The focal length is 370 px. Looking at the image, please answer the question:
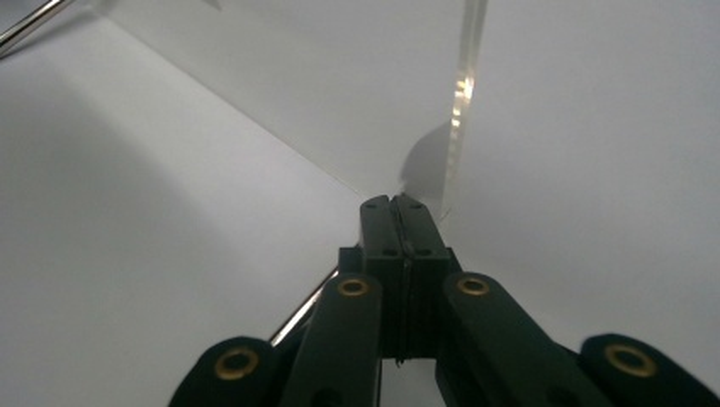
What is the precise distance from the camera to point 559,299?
11.2 centimetres

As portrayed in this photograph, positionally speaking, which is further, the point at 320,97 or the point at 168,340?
the point at 320,97

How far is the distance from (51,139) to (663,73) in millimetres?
271

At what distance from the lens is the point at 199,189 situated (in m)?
0.137

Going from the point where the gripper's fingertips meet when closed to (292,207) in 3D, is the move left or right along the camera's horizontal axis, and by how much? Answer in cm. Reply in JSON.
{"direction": "left", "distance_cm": 3.3}

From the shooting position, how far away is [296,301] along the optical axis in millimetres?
110

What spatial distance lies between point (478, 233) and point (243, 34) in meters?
0.155

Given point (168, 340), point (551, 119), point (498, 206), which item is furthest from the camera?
point (551, 119)

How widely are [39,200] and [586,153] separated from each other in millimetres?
209

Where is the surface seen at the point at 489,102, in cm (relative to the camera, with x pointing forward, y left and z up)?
(16.0, -5.7, 4.4)

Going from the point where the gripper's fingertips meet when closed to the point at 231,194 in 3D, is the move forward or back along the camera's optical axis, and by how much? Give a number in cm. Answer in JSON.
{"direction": "forward", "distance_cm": 2.4}

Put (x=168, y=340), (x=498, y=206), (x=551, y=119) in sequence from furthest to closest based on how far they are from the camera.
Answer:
(x=551, y=119) → (x=498, y=206) → (x=168, y=340)

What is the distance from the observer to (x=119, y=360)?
10.5cm

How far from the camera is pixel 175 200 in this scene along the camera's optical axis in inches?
5.31

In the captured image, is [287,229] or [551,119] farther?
[551,119]

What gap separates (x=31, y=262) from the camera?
122 millimetres

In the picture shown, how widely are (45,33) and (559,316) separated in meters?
0.272

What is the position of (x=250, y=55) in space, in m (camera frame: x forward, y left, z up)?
(0.181, 0.054, 0.073)

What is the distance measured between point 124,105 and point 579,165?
192 mm

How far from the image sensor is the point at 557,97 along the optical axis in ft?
0.530

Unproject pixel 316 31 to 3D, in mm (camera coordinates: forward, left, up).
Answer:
(191, 22, 89)

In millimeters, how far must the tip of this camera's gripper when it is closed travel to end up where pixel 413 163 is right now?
32

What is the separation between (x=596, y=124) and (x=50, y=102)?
0.239m

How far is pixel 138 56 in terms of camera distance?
18.2 centimetres

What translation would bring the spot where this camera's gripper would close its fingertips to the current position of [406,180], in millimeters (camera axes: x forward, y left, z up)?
(15, -7, 14)

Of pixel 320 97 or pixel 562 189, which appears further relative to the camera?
pixel 320 97

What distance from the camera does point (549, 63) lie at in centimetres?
17.4
